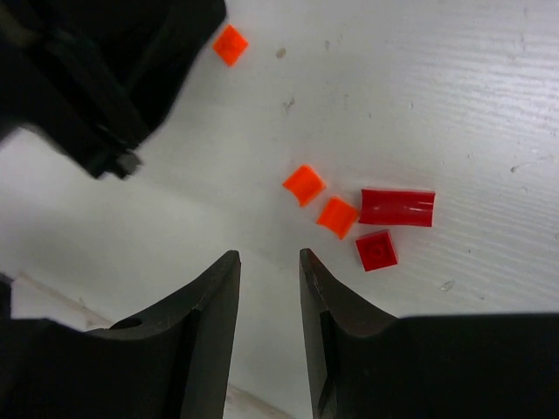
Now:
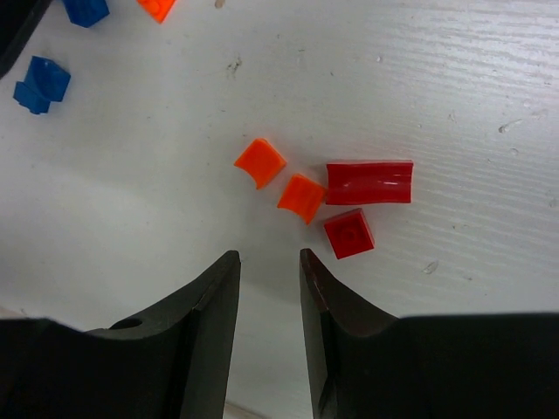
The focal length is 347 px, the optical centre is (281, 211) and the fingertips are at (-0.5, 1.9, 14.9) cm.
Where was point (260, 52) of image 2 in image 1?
[311, 95]
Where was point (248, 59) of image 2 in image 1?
[300, 99]
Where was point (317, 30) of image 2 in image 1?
[360, 80]
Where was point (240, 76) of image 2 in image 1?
[292, 112]
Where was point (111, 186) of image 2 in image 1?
[174, 196]
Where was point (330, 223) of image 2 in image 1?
[361, 240]
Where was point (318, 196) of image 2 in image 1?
[352, 216]
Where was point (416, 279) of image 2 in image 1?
[433, 295]
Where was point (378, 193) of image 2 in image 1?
[404, 216]
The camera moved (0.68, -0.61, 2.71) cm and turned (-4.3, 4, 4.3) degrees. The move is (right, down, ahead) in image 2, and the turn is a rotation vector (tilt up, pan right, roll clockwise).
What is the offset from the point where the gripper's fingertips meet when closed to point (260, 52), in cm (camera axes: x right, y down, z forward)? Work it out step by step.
In image 1: (311, 95)
Lens distortion: small
Without the rotation = (311, 95) rotated by (4.3, -4, -4.3) degrees = (277, 65)
Shift in x = 277 - 260 = 17 px
Pixels from centre = 277 - 281 = -4 px
Depth = (focal length * move right - pixels from centre * move ahead) / shift = (347 * 0.68 - (-4) * 2.71) / 17 = (235.96 - (-10.84)) / 17 = 246.8 / 17 = 14.5 cm
Right of the camera = (x - centre x) * depth / focal length = (260 - 281) * 14.5 / 347 = -0.9 cm
Down from the camera = (y - centre y) * depth / focal length = (52 - 211) * 14.5 / 347 = -6.6 cm
From the fingertips = (right, down, depth) - fingertips = (-0.9, -6.6, 14.5) - (-0.5, 1.9, 14.9) = (-0.4, -8.5, -0.4) cm
Between the fingers? no
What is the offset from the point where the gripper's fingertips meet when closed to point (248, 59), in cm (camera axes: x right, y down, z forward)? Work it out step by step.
In image 1: (300, 99)
Lens distortion: small
Without the rotation = (300, 99) rotated by (4.3, -4, -4.3) degrees = (266, 69)
Shift in x = 266 - 248 = 18 px
Pixels from centre = 266 - 281 = -15 px
Depth = (focal length * move right - pixels from centre * move ahead) / shift = (347 * 0.68 - (-15) * 2.71) / 18 = (235.96 - (-40.65)) / 18 = 276.61 / 18 = 15.4 cm
Right of the camera = (x - centre x) * depth / focal length = (248 - 281) * 15.4 / 347 = -1.5 cm
Down from the camera = (y - centre y) * depth / focal length = (59 - 211) * 15.4 / 347 = -6.7 cm
From the fingertips = (right, down, depth) - fingertips = (-1.5, -6.7, 15.4) - (-0.5, 1.9, 14.9) = (-1.0, -8.6, 0.5) cm
Between the fingers? no
